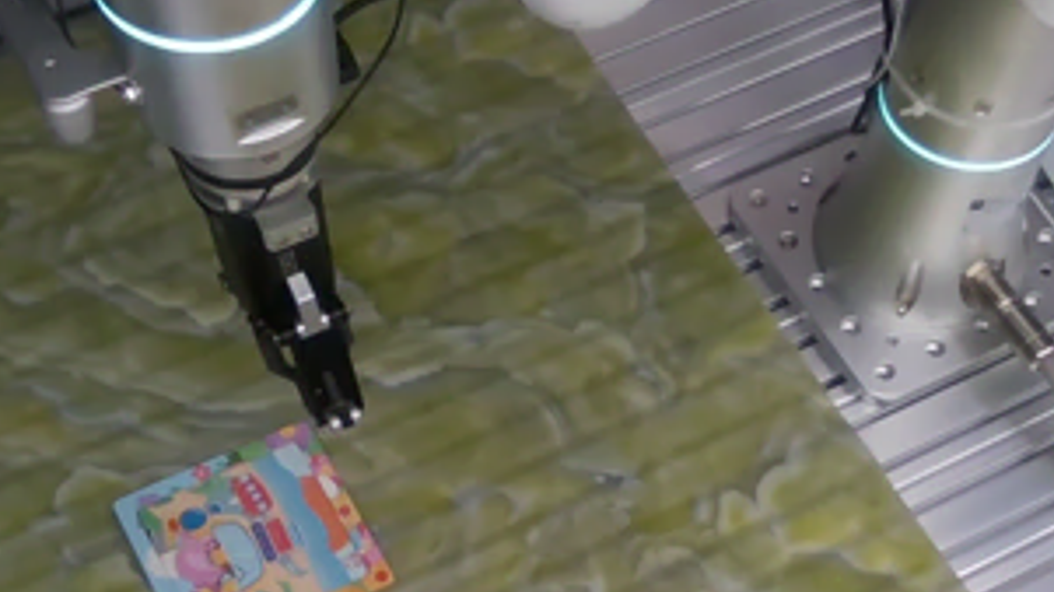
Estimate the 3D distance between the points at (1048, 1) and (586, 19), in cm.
41.8
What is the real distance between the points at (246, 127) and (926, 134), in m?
0.53
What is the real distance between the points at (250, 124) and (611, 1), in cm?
17.8
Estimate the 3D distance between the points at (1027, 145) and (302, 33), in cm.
56.2
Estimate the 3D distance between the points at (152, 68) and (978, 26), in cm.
52.7
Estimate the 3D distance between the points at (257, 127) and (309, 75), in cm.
3.3
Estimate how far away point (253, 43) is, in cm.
69.2
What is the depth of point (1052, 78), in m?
1.02
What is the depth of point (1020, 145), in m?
1.07
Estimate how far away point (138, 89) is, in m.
0.72
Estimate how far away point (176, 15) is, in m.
0.66
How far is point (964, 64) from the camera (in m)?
1.01
